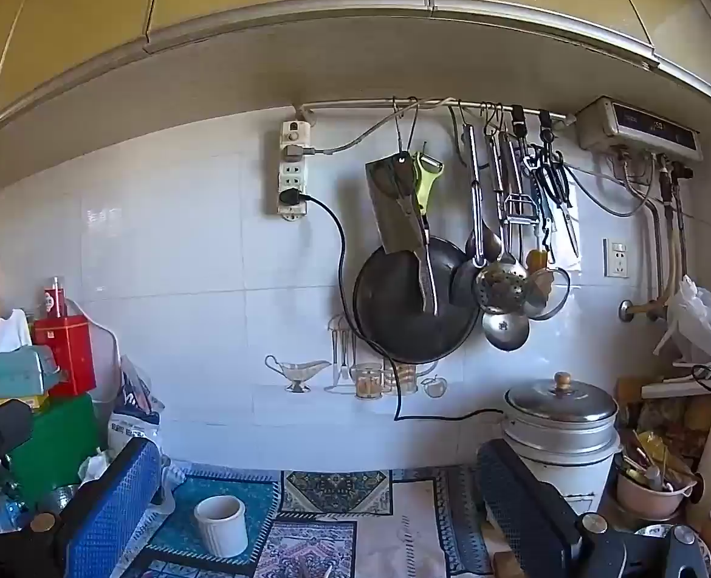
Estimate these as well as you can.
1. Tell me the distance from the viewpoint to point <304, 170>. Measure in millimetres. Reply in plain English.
Point <304, 170> has a depth from the camera of 693 mm.
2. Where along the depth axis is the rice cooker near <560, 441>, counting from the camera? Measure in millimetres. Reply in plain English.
The distance between the lens and the rice cooker near <560, 441> is 501 mm.
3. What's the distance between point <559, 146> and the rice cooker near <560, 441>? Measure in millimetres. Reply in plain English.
The distance of point <559, 146> from the rice cooker near <560, 441> is about 608 mm.
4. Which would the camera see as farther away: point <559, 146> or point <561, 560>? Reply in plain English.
Comparing point <561, 560> and point <559, 146>, the more distant object is point <559, 146>.
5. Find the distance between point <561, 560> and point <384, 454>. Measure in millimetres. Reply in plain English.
The straight-line distance between point <561, 560> and point <384, 454> is 743 mm.
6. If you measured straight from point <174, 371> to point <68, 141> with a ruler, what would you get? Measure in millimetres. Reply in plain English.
The real-world distance between point <174, 371> and point <68, 141> is approximately 606 mm.
